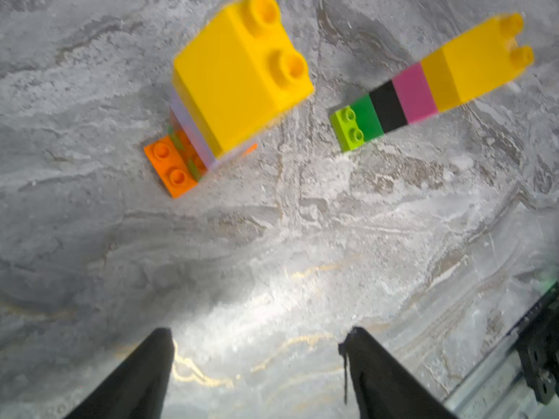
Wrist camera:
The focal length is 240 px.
Would you say the yellow top brick seen at (241, 74) is less than 2 inches from the gripper's fingertips? (yes/no) No.
